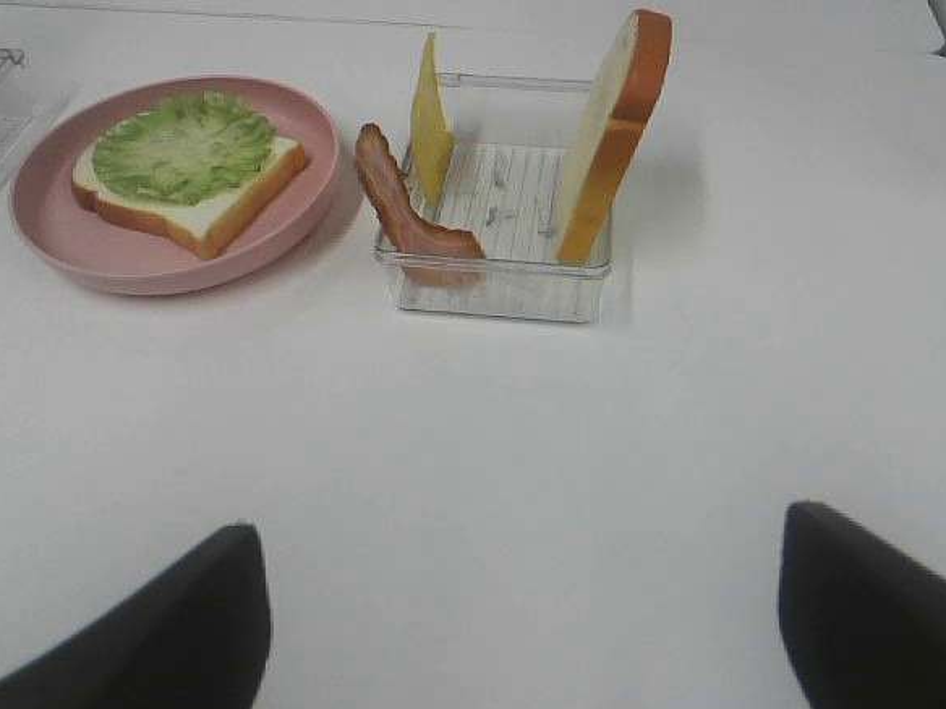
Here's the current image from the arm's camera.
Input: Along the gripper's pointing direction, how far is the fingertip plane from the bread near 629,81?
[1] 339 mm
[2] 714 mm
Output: [1] 339 mm
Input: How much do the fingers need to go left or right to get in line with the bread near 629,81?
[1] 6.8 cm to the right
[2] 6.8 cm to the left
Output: [1] 6.8 cm to the right
